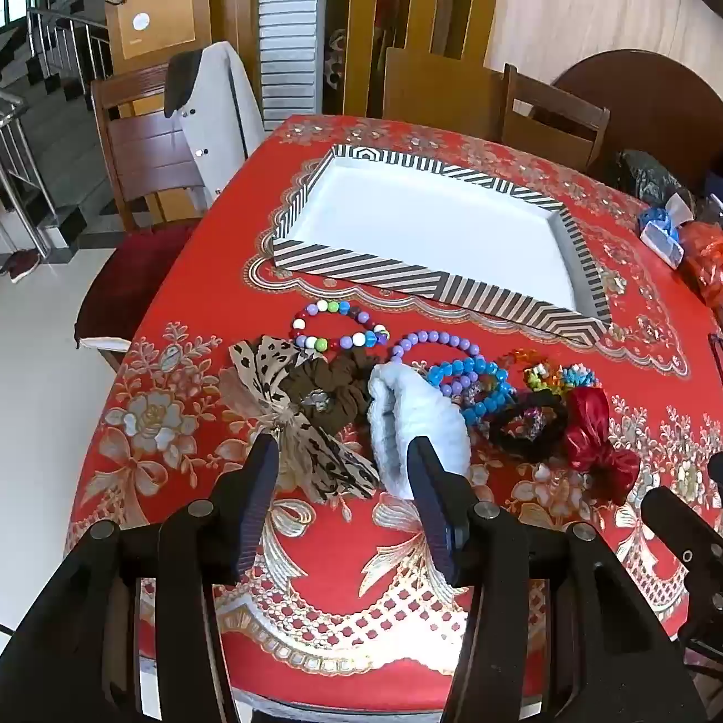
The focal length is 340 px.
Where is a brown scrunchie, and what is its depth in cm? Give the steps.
Location: (343, 377)
Edges: (316, 358), (363, 414)
Span in the image = √((363 - 316)² + (414 - 358)²) = 73 px
Actual span ≈ 4.9 cm
Distance = focal length × actual span / span in the image = 340 × 4.9 / 73 = 22.8 cm
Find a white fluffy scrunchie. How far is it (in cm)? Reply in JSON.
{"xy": [405, 410], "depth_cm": 19.0}
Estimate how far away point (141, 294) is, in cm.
69.3
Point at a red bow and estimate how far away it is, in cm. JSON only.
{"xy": [590, 452], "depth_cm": 20.4}
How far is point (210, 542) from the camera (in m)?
0.070
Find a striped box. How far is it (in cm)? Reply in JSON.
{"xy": [584, 327], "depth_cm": 26.0}
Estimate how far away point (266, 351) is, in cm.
23.8
